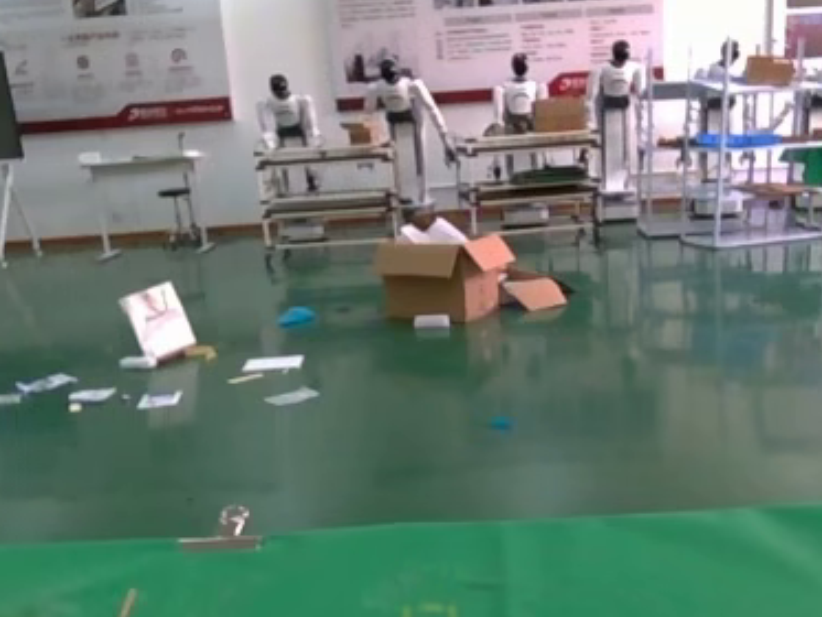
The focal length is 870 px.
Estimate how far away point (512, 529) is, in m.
0.754
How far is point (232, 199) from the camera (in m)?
6.734
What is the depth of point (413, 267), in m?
4.413
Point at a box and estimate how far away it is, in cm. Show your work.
Position in the image: (428, 278)
Edges: (385, 283), (499, 277)
Size in pixels = √((499 − 385)² + (283 − 277)²) = 114 px
Actual size ≈ 60.4 cm
Depth = focal length × actual size / size in pixels = 870 × 60.4 / 114 = 460.9 cm
